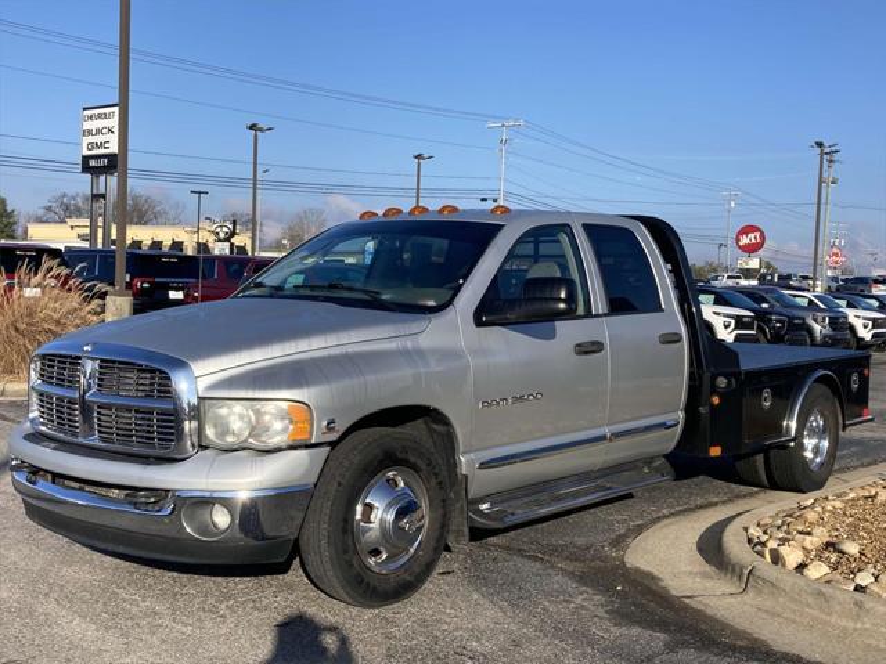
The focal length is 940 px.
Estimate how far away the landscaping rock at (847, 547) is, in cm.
540.8
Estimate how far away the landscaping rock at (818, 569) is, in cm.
503.9
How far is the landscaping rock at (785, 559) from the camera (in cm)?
522.9
